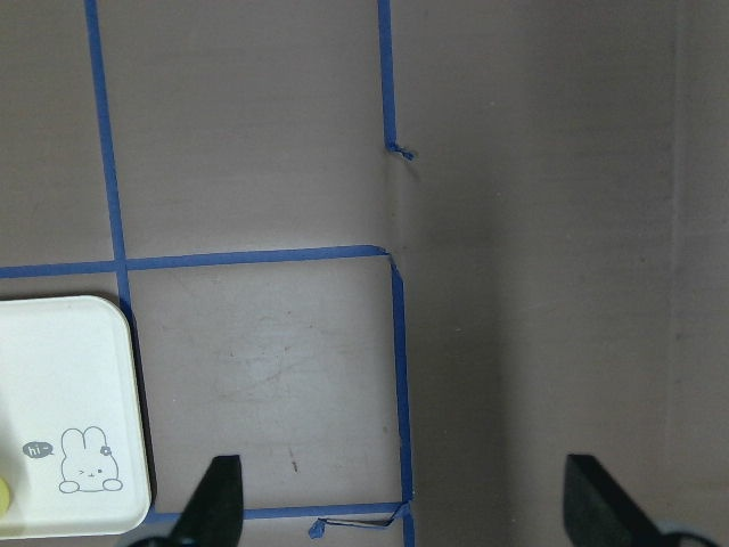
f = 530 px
Distance of the spot at pixel (459, 467) from the lens (cm)? Number only.
48.4
The spot at pixel (302, 258) from the spot at pixel (542, 459), distance (cm)? Number only.
28.5
How far away does the spot at pixel (519, 296) sit from the point where this was shot (cm)? Number only.
46.2
